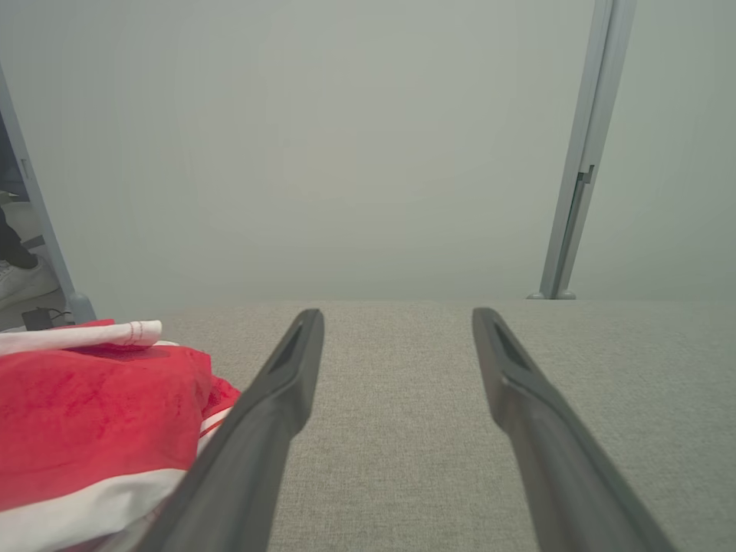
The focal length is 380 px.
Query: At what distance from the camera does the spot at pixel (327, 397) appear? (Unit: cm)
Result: About 30.4 centimetres.
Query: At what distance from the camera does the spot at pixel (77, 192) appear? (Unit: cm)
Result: About 70.2 centimetres.
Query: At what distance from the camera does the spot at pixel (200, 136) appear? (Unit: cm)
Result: About 65.6 centimetres.
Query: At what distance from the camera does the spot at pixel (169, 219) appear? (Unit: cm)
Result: About 72.2 centimetres.
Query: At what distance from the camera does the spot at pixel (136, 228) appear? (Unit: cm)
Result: About 73.1 centimetres.
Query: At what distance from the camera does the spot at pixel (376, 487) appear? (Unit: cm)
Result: About 22.9 centimetres.
